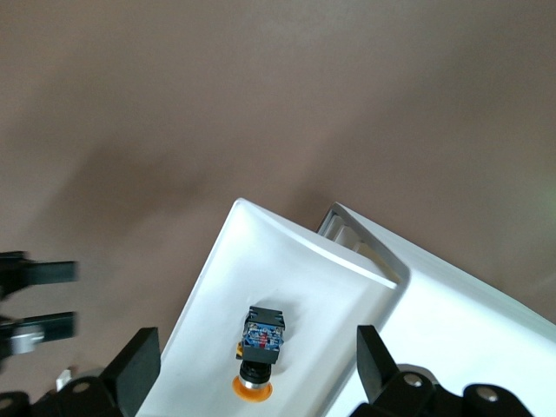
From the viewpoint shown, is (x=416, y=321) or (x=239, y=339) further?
(x=239, y=339)

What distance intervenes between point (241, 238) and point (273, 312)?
7.8 cm

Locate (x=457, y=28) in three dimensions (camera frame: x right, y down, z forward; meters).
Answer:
(0.250, -0.257, 0.470)

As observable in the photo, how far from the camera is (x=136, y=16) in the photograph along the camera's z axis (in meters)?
0.448

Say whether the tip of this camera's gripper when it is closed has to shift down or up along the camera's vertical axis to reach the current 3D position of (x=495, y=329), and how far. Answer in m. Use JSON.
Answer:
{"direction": "down", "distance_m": 0.024}

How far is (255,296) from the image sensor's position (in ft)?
1.034

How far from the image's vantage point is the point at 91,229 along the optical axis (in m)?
0.515

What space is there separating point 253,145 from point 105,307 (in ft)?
1.178

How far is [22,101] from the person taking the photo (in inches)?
18.41

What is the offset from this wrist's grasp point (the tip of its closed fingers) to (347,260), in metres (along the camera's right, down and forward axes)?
(0.060, -0.023, 0.082)

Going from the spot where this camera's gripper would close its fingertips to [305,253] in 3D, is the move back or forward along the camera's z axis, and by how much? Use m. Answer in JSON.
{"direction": "forward", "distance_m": 0.139}

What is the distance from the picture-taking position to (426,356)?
233 mm

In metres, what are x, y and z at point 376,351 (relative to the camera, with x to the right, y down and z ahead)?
(0.036, 0.053, 0.124)

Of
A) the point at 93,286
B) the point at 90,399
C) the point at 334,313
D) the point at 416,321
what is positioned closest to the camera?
the point at 90,399

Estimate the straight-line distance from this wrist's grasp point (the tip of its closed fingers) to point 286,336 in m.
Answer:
0.174

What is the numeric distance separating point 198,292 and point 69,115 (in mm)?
350

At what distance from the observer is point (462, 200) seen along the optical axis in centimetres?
53.2

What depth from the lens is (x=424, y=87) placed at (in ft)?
1.598

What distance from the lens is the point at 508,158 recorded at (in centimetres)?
51.9

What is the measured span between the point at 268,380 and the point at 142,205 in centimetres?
32.6

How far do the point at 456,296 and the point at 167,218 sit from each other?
0.414 m

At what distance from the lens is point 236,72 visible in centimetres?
47.1

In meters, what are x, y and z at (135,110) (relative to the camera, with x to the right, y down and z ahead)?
(-0.206, -0.142, 0.477)

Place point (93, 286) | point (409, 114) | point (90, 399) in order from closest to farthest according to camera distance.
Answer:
point (90, 399) → point (409, 114) → point (93, 286)

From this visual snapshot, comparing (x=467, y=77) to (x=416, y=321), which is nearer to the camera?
(x=416, y=321)

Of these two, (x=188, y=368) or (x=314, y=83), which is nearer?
(x=188, y=368)

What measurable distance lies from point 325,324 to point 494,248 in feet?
1.296
